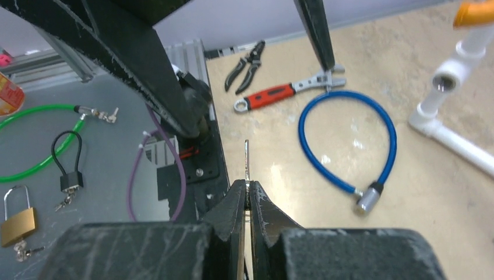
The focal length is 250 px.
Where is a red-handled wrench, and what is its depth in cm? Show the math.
Position in the image: (273, 94)
Endpoints: (235, 111), (332, 77)
Apparent span = sqrt((332 - 235)^2 + (111 - 77)^2) = 103 px
True span ≈ 21.9 cm
Distance from the camera = focal length * true span / apparent span = 250 * 21.9 / 103 = 53.2 cm
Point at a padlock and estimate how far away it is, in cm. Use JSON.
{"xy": [19, 227], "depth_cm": 43.4}
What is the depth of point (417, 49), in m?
0.575
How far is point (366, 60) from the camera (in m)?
0.574
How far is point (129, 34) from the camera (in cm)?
13.0
